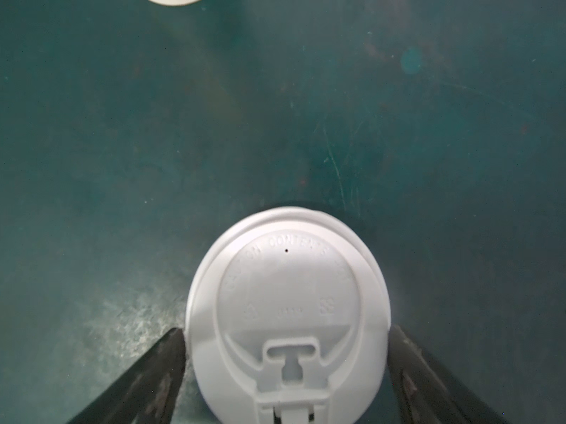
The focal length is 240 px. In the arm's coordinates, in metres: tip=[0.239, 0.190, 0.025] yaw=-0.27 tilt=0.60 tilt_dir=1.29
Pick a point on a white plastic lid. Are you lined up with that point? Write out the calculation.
White plastic lid: at (288, 293)
Where the gripper would land if lowered straight down: (278, 341)
Error right in the picture: about 0.003 m
Error up in the picture: about 0.018 m
Picture right, in the arm's axes = (cos(yaw), sin(yaw)) = (cos(-0.27), sin(-0.27)) = (0.964, -0.267)
Picture up, in the arm's axes = (-sin(yaw), cos(yaw)) = (0.267, 0.964)
Move = error right * picture right + error up * picture up = 0.003 * (0.964, -0.267) + 0.018 * (0.267, 0.964) = (0.008, 0.017) m
New position = tip + move = (0.239, 0.190) + (0.008, 0.017) = (0.247, 0.207) m
Distance to move = sqrt(0.008^2 + 0.017^2) = 0.019 m
Lined up (within 0.02 m)? 0.019 < 0.02, so yes
